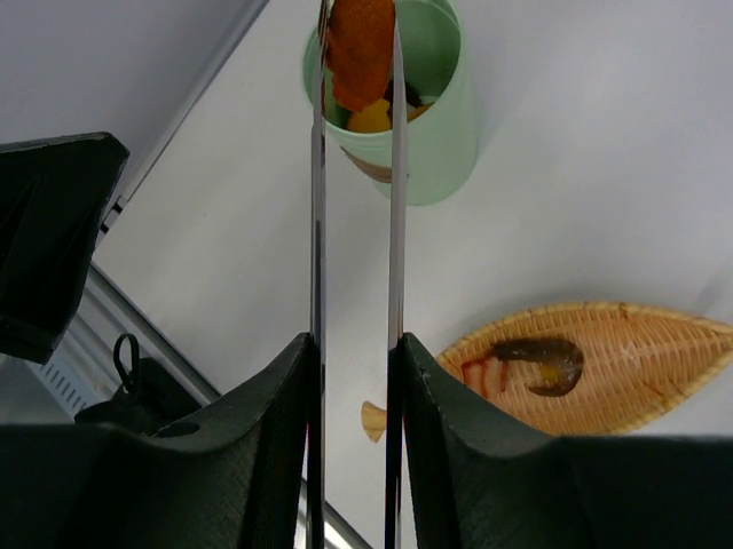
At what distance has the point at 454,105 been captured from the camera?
0.896 feet

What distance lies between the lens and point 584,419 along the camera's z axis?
13.31 inches

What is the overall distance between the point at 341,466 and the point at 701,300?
0.325 m

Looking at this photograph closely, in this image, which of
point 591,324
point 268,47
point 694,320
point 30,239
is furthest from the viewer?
point 268,47

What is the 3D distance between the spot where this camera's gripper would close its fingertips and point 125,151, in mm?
116

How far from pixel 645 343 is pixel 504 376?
0.351ft

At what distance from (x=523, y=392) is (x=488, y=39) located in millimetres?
319

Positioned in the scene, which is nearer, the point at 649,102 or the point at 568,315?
the point at 568,315

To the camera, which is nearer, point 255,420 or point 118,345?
point 255,420

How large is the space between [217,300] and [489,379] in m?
0.277

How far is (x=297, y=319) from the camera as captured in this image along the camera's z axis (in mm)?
431

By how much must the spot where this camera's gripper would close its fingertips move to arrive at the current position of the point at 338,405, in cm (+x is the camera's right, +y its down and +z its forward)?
(-2.2, 9.6, 26.0)

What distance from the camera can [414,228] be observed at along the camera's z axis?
0.412 meters

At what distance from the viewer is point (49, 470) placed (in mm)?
32

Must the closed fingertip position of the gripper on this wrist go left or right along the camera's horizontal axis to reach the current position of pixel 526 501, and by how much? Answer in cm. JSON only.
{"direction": "right", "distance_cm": 2.0}

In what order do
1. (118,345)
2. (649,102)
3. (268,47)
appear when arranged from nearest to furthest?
(649,102), (118,345), (268,47)

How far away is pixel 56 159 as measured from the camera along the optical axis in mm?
146

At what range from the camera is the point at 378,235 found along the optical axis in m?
0.420

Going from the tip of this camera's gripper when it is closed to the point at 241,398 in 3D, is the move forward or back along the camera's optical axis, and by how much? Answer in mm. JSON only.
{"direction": "back", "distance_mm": 57}

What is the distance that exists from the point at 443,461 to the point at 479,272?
13.14 inches

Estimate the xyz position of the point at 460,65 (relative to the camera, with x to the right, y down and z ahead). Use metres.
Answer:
(0.054, -0.121, 0.254)

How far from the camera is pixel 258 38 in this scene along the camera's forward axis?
0.483m

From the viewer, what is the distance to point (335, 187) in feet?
1.437

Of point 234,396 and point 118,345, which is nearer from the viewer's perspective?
point 234,396

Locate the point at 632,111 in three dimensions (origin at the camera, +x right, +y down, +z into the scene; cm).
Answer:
(22.4, -14.0, 37.3)

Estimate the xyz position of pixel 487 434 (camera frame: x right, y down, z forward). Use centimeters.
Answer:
(2.0, 2.6, 7.5)

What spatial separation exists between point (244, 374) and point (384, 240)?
0.189m
